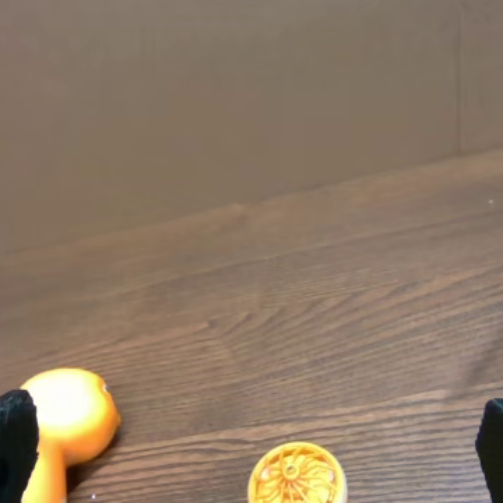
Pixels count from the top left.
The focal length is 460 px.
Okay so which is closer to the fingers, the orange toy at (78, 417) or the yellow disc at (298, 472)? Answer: yellow disc
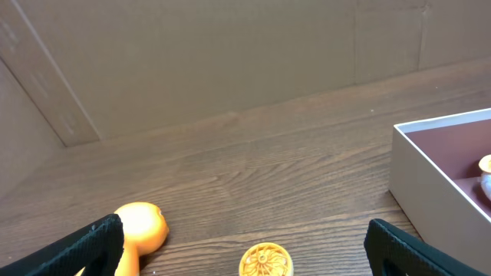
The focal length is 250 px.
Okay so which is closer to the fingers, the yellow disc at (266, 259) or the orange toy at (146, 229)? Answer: yellow disc
